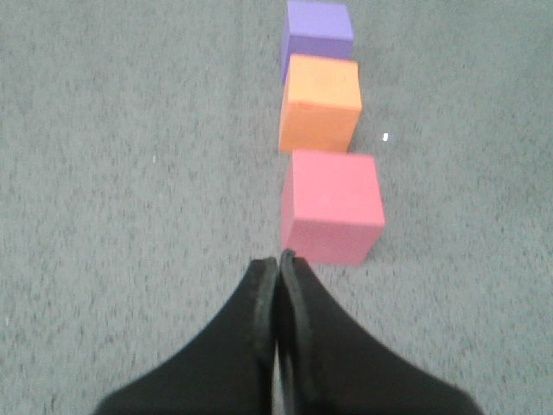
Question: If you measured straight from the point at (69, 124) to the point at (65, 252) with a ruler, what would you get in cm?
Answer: About 12.7 cm.

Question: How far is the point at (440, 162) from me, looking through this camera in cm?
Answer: About 39.2 cm.

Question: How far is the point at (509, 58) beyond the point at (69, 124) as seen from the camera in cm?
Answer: About 14.8 cm.

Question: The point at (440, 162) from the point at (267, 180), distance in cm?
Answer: About 16.3 cm.

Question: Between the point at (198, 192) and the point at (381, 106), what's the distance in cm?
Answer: About 21.1 cm.

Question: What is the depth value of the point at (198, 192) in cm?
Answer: About 34.0 cm.

